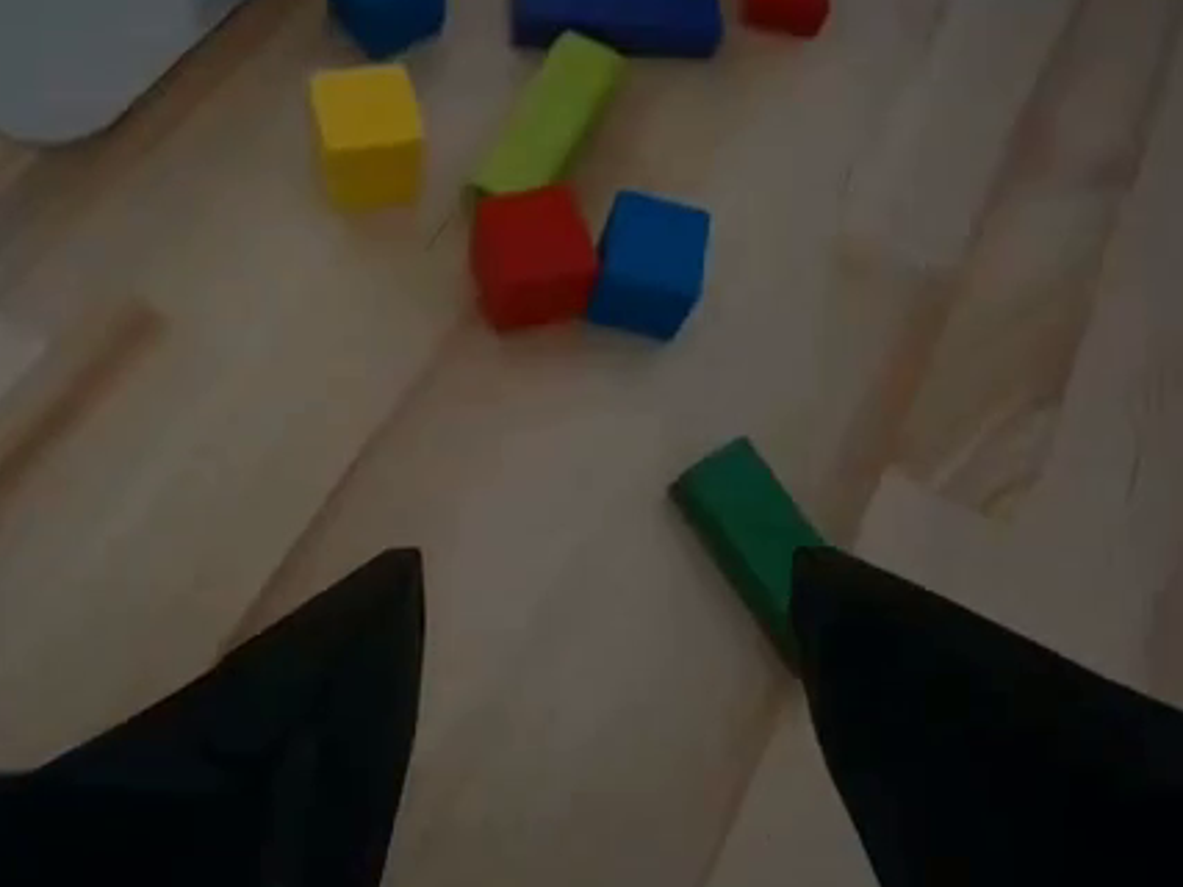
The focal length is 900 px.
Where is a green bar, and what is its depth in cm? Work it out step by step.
Location: (741, 514)
Edge pixels: (730, 582), (811, 524)
Span in pixels = sqrt((811 - 730)^2 + (582 - 524)^2) = 100 px
Real span: about 2.8 cm
Depth = focal length * real span / span in pixels = 900 * 2.8 / 100 = 25.2 cm
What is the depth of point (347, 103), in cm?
26.8
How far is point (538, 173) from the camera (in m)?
0.286
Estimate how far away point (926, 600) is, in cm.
8.8
